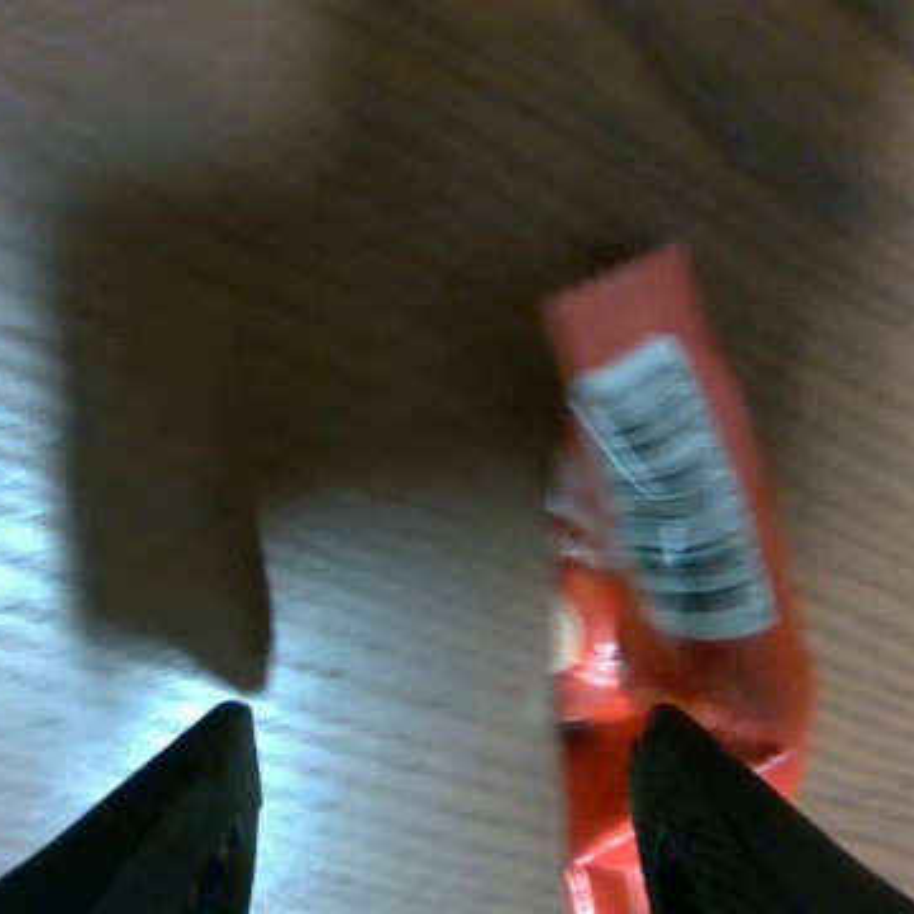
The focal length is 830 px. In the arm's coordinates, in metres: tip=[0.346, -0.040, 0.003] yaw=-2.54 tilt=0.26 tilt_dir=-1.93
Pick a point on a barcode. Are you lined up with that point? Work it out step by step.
Barcode: pixel (689, 536)
Where the gripper would land: (407, 681)
Gap right in the picture ~ 0.030 m
Gap up in the picture ~ 0.024 m
Picture right, in the arm's axes = (cos(yaw), sin(yaw)) = (cos(-2.54), sin(-2.54)) = (-0.824, -0.566)
Picture up, in the arm's axes = (-sin(yaw), cos(yaw)) = (0.566, -0.824)
Move = gap right * picture right + gap up * picture up = 0.030 * (-0.824, -0.566) + 0.024 * (0.566, -0.824) = (-0.011, -0.037) m
Goal = tip + move = (0.346, -0.040) + (-0.011, -0.037) = (0.335, -0.077) m
Distance to move = sqrt((-0.011)**2 + (-0.037)**2) = 0.039 m
Lined up (within 0.02 m)? 0.039 >= 0.02, so no
